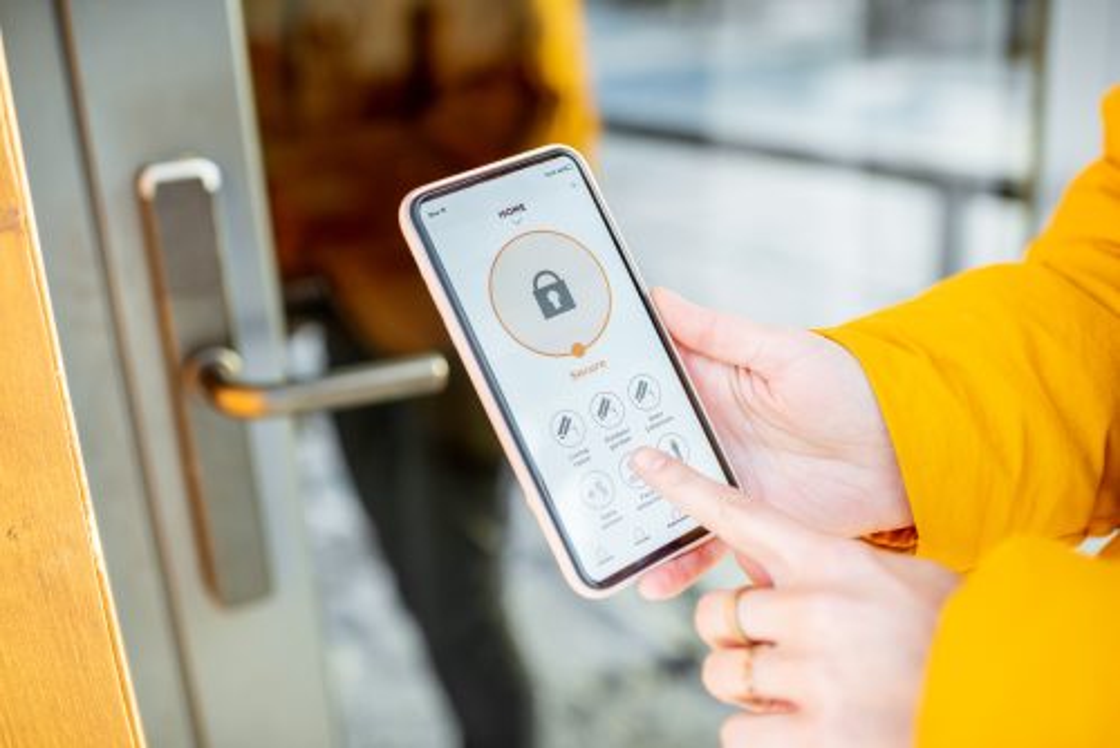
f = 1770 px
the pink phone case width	7.1 cm
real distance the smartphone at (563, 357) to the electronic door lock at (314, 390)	19.1 cm
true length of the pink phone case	15.8 cm
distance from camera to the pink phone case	62.7 cm
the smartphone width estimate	6.9 cm
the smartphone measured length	15.5 cm
